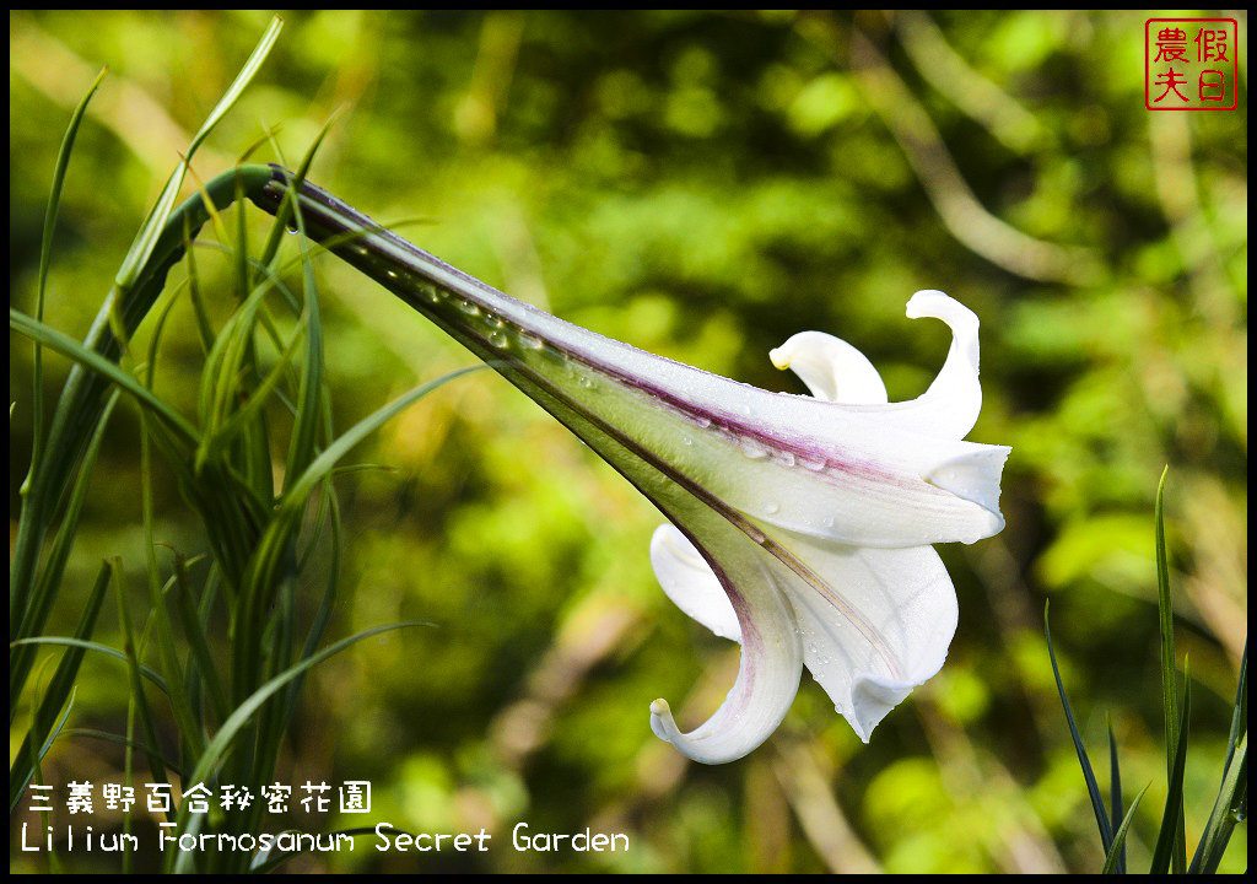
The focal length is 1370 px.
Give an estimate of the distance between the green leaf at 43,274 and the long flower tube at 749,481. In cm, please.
13.4 centimetres
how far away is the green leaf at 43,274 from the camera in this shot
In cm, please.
24.6 centimetres
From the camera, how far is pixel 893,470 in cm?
26.1 centimetres
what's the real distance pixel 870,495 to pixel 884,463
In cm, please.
0.7 centimetres
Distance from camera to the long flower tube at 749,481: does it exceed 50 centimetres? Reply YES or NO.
NO
